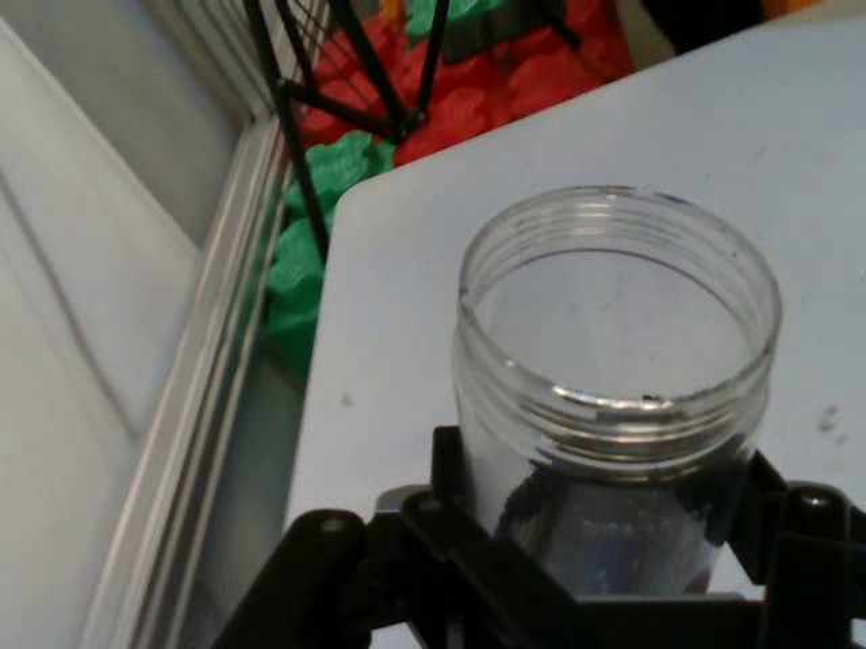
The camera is 42.6 centimetres above the work surface.
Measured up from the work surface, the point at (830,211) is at 0.0 centimetres.
